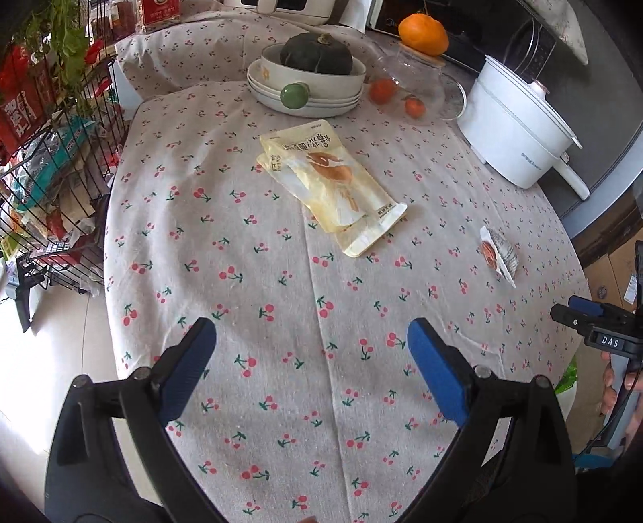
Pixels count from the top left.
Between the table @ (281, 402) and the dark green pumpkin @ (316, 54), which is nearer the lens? That's the table.
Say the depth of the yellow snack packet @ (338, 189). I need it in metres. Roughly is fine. Somewhere near 0.22 metres.
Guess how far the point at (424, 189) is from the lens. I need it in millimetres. Roughly 278 millimetres.
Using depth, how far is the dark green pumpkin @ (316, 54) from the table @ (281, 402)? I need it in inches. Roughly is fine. Looks like 14 inches.
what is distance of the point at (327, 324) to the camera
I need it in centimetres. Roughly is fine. Maybe 18 centimetres.
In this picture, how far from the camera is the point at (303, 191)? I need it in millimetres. The point at (303, 191) sits about 224 millimetres away.
